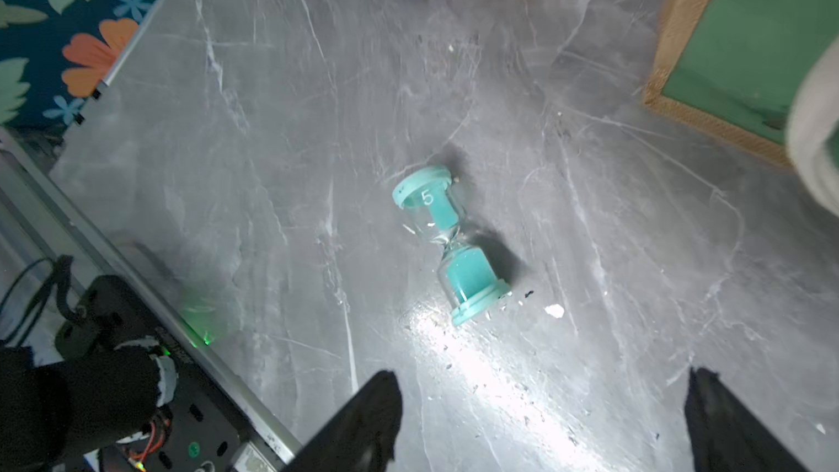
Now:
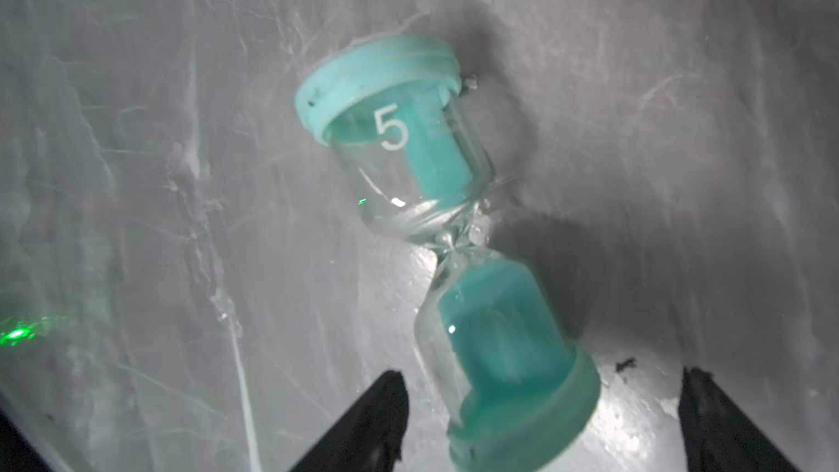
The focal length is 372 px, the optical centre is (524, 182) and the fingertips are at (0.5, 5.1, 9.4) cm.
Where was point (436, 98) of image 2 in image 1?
[442, 186]
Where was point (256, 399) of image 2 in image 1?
[356, 344]
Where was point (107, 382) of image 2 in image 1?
[274, 350]
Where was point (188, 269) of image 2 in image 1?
[323, 281]
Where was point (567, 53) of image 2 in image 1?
[494, 164]
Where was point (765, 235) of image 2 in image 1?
[577, 228]
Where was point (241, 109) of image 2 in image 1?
[353, 201]
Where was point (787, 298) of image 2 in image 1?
[589, 253]
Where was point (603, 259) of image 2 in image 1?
[515, 247]
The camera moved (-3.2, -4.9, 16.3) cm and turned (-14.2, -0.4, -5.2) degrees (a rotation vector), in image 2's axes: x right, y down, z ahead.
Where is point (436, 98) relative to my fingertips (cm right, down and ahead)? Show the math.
In image 1: (442, 186)
Lens distortion: small, but non-square pixels can throw off triangulation
Estimated depth: about 10.5 cm
Right of the camera: about -2.5 cm
Down from the camera: about -2.2 cm
Offset = (right, down, depth) - fingertips = (-2.5, -2.2, 10.5) - (0.5, 5.1, 9.4) = (-3.0, -7.3, 1.1) cm
Is that point where the fingertips would close? no
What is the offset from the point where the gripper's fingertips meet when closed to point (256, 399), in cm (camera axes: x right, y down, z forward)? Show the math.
In image 1: (356, 344)
Lens distortion: small
Corrected for the turn = (356, 344) rotated by (14.2, 0.4, 5.2) degrees = (361, 229)
Disparity in y = 229 - 399 = -170 px
Pixels from centre = 229 - 182 = 47 px
Depth = (focal length * move down - pixels from centre * move ahead) / disparity = (372 * (-4.9) - 47 * 16.3) / (-170) = (-1822.8 - 766.1) / (-170) = -2588.9 / (-170) = 15.2 cm
Right of the camera: about -11.0 cm
Down from the camera: about 8.3 cm
Offset = (right, down, depth) - fingertips = (-11.0, 8.3, 15.2) - (0.5, 5.1, 9.4) = (-11.5, 3.2, 5.8) cm
Is that point where the fingertips would close? no
